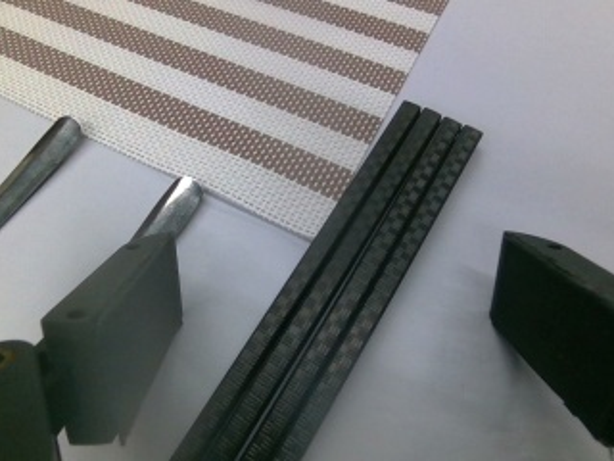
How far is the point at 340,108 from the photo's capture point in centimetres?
13.4

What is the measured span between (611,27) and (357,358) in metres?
0.156

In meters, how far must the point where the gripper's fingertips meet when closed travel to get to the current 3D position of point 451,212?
0.036

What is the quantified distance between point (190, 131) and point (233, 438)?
0.288 feet

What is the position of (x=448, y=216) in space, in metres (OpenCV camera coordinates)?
(0.039, -0.004, 0.116)

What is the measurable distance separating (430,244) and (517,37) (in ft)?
0.308

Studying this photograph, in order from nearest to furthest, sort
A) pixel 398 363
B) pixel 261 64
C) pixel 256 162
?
pixel 398 363 → pixel 256 162 → pixel 261 64

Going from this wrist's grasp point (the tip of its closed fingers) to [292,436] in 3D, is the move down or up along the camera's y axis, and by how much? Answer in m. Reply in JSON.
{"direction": "down", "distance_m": 0.036}

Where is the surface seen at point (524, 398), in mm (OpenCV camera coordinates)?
(49, 37, 93)

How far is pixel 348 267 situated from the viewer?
0.104m

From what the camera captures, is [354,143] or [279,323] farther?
[354,143]

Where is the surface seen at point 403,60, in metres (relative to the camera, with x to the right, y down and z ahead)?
(0.033, -0.059, 0.144)

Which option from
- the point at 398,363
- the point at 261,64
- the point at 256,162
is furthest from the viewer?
the point at 261,64

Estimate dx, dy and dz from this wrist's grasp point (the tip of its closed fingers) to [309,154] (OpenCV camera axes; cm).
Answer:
(-0.6, -2.9, 1.2)

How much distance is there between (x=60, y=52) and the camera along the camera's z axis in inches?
5.74

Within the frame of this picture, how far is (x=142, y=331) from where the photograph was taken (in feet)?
0.236

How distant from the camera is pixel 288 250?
0.361ft

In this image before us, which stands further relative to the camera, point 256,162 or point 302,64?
point 302,64

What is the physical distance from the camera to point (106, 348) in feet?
0.198

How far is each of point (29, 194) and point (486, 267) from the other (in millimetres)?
128

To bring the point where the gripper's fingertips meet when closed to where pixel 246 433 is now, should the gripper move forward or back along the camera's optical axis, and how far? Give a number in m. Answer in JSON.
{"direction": "back", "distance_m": 0.026}

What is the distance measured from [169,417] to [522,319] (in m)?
0.076

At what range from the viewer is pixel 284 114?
13.2 centimetres

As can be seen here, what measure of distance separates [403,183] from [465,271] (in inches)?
1.12

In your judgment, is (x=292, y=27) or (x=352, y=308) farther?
(x=292, y=27)

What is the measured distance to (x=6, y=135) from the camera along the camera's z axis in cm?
12.8

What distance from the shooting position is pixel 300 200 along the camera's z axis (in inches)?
4.61
